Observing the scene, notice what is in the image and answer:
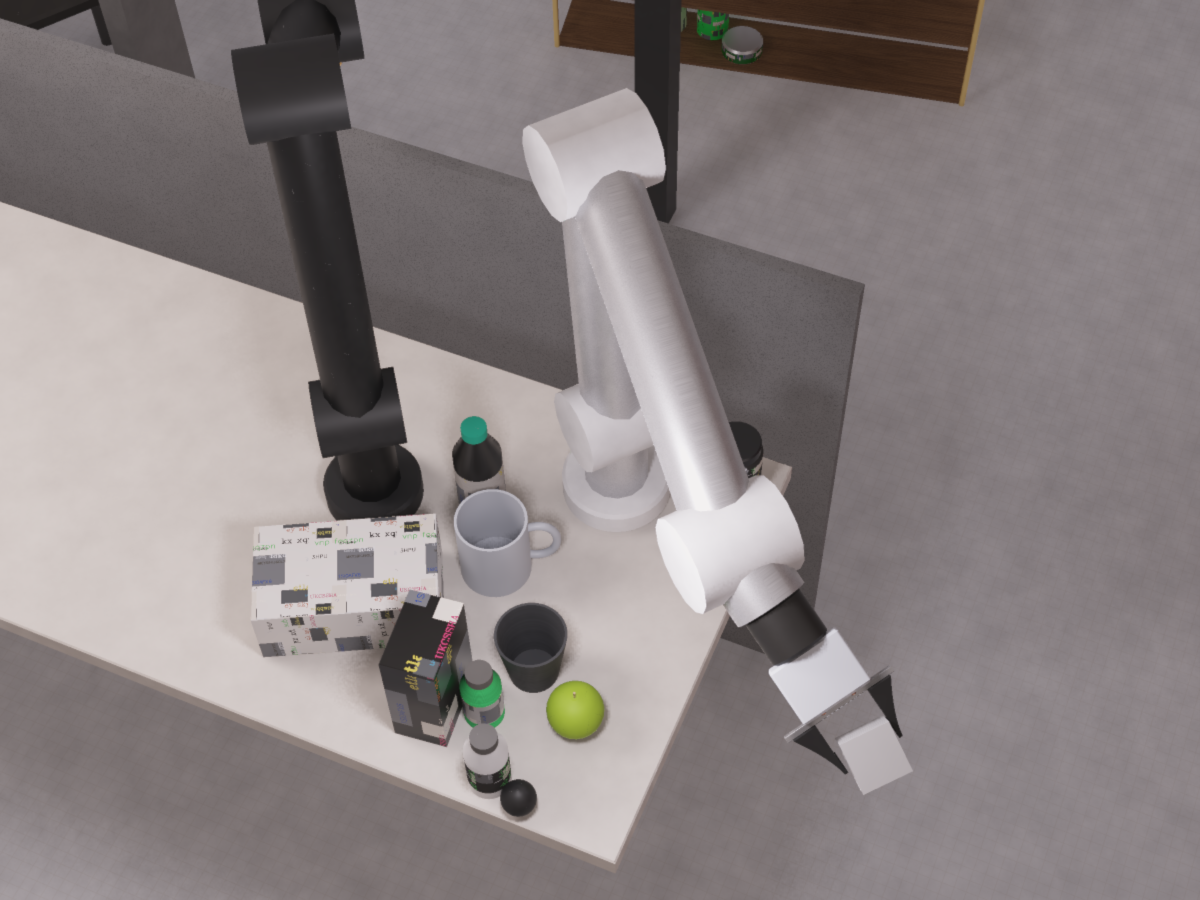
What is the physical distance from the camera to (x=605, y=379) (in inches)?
79.17

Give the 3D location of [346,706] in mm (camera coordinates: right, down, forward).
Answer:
(-284, 287, 2074)

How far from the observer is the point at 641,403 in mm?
1776

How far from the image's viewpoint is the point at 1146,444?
327.7cm

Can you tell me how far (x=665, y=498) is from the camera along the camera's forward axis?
7.226ft

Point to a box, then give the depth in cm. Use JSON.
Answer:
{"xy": [339, 581], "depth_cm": 206.7}

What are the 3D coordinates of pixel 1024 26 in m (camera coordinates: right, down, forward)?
(0.892, -0.889, 3.893)

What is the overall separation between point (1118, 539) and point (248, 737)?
1495 millimetres

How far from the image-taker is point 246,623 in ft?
7.011

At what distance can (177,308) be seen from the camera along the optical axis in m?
2.408

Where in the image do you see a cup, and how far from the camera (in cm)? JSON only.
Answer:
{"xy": [531, 645], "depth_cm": 210.2}

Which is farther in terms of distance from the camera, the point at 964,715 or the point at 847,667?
the point at 964,715

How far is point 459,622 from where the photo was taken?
77.31 inches

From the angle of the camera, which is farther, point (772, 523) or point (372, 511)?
point (372, 511)

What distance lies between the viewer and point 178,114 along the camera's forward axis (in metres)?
2.535

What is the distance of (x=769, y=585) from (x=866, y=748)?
17.8 cm

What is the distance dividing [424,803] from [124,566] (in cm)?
88.4

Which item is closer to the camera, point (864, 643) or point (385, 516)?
point (385, 516)

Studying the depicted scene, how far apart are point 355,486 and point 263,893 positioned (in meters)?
0.945
